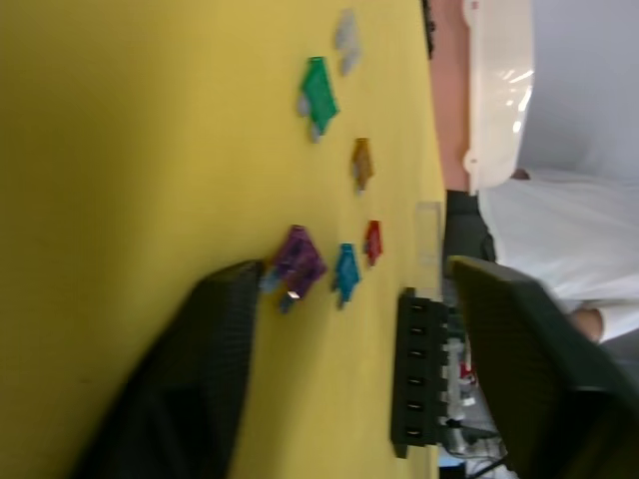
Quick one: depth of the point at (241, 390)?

Roughly 6.9 cm

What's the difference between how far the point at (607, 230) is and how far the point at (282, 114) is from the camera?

Roughly 74.7 cm

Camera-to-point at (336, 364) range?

Roughly 12.5 cm

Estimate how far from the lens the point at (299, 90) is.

Roughly 11.0 cm

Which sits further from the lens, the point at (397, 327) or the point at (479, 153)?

The point at (479, 153)

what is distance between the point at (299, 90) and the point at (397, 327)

Roughly 18.5 cm

